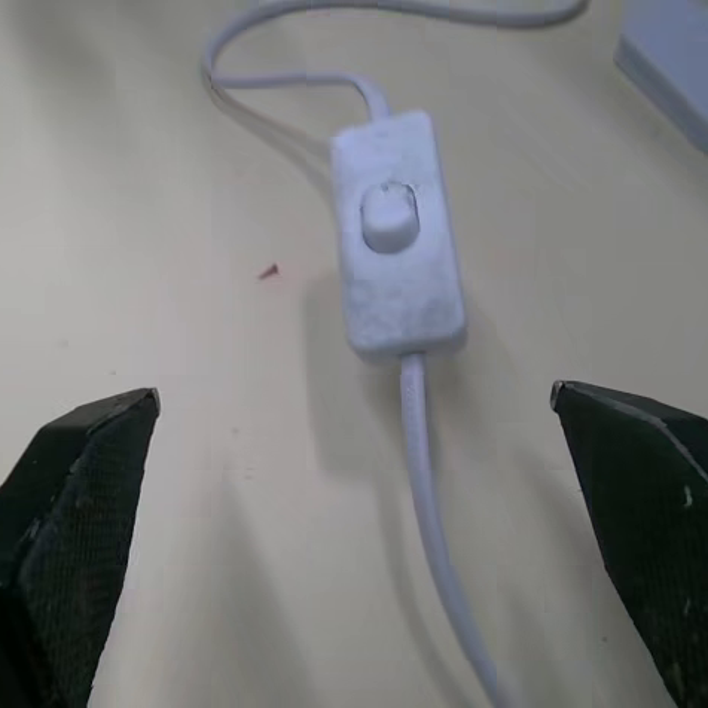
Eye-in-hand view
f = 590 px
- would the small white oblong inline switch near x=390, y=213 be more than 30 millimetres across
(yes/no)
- No.
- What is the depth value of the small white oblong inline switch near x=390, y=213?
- About 12.8 centimetres.
